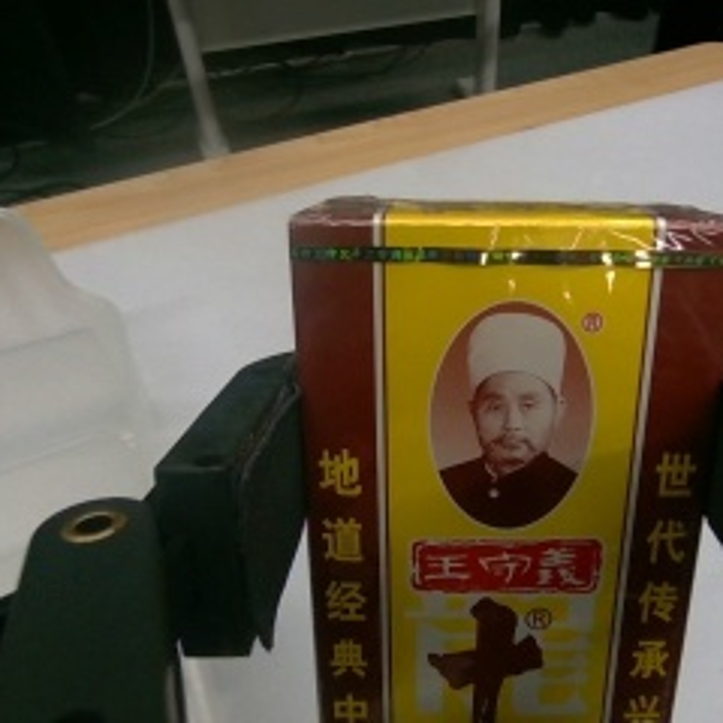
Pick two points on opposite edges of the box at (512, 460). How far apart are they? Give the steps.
Physical span ≈ 5.2 cm
Opposite edges: (305, 460), (709, 460)
Apparent span = 709 − 305 = 404 px
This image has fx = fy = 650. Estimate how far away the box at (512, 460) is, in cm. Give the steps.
Distance = focal length × physical span / apparent span = 650 × 5.2 / 404 = 8.4 cm
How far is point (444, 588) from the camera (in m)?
0.088
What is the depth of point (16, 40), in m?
1.159
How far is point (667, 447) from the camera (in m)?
0.083
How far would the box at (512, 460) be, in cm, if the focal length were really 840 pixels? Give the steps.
Distance = focal length × physical span / apparent span = 840 × 5.2 / 404 = 10.8 cm
